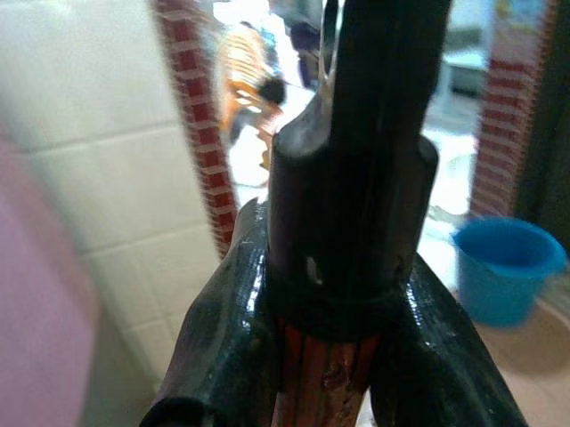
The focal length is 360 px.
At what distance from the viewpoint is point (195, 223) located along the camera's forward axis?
0.817 meters

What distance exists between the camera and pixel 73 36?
60.8cm

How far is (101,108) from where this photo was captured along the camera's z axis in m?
0.667

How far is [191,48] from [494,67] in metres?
0.886

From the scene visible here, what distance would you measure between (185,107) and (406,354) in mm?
717

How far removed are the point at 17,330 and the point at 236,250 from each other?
49.2 centimetres

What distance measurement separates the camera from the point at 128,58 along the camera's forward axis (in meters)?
0.643

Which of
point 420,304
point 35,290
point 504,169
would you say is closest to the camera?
point 420,304

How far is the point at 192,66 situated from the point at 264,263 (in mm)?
695

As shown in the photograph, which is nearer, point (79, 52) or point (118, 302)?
point (79, 52)

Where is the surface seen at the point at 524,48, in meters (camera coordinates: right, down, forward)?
(0.634, -0.443, 0.957)

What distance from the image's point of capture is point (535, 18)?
35.98 inches

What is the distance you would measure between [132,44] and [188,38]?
0.097 meters

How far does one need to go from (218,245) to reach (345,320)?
805 mm

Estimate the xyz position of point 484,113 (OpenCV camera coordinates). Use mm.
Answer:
(620, -318, 1127)

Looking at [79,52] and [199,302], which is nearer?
[199,302]

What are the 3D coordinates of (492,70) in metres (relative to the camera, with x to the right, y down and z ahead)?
(0.610, -0.425, 1.060)

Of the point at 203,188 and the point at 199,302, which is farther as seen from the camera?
the point at 203,188

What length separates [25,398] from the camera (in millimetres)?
408

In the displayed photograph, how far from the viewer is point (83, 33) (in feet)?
2.003

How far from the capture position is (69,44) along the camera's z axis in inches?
24.09

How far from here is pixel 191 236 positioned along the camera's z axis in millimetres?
828

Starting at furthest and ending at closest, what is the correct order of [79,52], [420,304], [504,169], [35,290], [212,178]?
[504,169], [212,178], [79,52], [35,290], [420,304]
